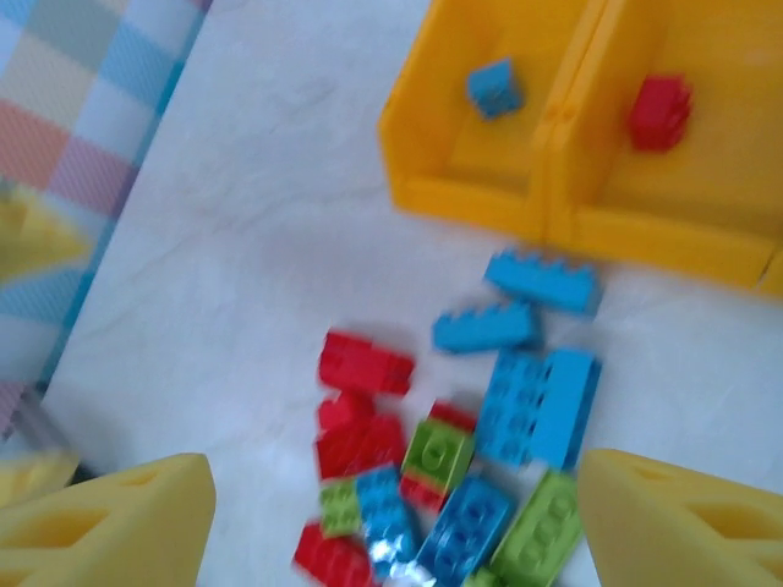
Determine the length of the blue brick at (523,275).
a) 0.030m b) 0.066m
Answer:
b
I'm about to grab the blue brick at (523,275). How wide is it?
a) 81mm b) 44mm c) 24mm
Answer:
c
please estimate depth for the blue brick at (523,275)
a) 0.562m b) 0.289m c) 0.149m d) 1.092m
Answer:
b
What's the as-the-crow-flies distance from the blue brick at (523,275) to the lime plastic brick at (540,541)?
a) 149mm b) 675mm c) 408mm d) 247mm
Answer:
a
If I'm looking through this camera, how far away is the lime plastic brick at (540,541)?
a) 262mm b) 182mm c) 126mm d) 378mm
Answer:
a
